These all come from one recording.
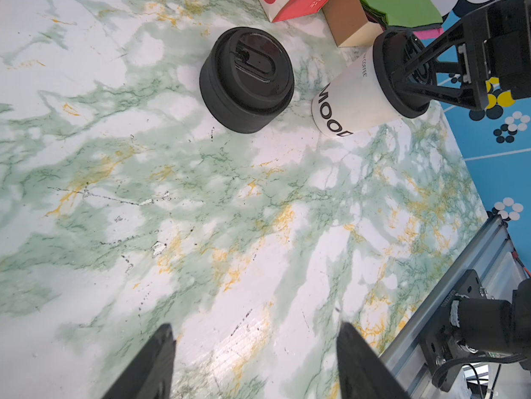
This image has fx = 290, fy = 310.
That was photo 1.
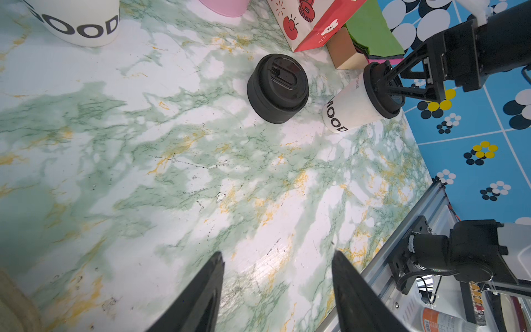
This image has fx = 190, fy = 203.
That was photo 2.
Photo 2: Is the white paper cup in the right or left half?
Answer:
Left
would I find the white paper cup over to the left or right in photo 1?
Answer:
Right
